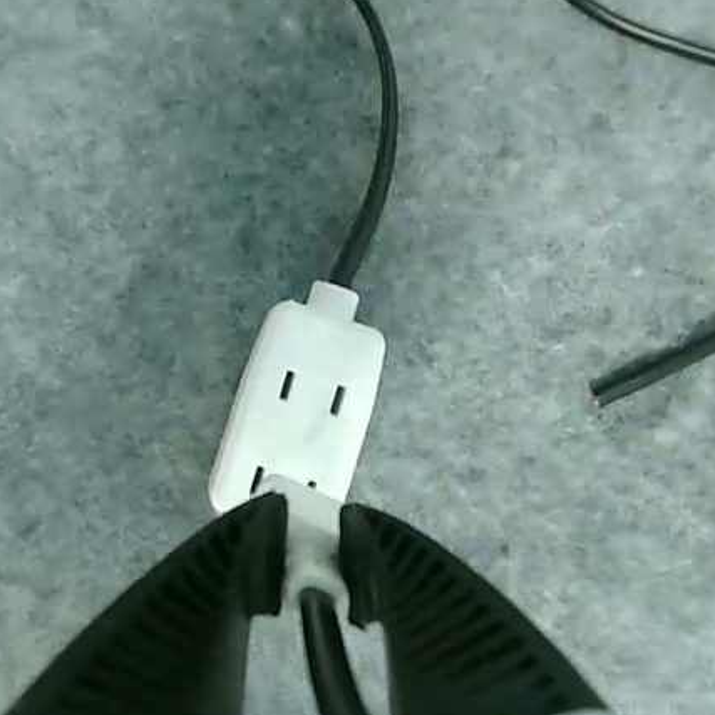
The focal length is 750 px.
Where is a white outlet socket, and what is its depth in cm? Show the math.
Position in the image: (302, 396)
Edges: (238, 386), (367, 427)
Apparent size = √((367 − 238)² + (427 − 386)²) = 135 px
Real size ≈ 3.0 cm
Distance from the camera = focal length × real size / apparent size = 750 × 3.0 / 135 = 16.7 cm
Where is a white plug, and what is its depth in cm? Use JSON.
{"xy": [308, 550], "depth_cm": 12.3}
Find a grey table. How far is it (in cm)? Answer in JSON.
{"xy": [24, 215], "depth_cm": 18.1}
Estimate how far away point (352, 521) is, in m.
0.122
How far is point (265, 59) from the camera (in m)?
0.186
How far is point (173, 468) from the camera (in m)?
0.182
